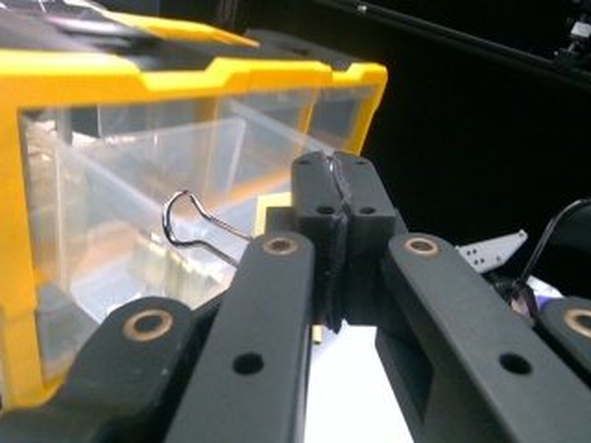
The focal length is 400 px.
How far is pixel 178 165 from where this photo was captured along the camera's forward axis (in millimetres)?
213

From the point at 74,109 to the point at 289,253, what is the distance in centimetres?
14.6

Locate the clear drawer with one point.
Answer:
[139, 174]

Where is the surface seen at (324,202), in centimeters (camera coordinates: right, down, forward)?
(0.7, -0.5, 9.6)

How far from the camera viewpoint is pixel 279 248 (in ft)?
0.274

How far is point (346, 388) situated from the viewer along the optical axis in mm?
451

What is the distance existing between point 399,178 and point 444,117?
0.250 meters

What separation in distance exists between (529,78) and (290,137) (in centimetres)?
114.3

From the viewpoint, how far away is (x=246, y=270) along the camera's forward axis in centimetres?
7.4

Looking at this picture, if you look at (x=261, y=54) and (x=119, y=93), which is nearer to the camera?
(x=119, y=93)

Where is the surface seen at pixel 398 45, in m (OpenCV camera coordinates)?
(0.326, -0.560, 1.263)

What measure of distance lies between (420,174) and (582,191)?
46.5 cm

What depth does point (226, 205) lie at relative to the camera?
26.1 cm

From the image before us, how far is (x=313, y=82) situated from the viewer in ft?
1.062

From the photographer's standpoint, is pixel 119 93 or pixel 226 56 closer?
pixel 119 93

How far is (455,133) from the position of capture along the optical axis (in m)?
1.259

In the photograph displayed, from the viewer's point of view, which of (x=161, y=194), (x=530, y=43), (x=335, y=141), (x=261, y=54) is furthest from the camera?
(x=530, y=43)

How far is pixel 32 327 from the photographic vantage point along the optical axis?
0.692ft
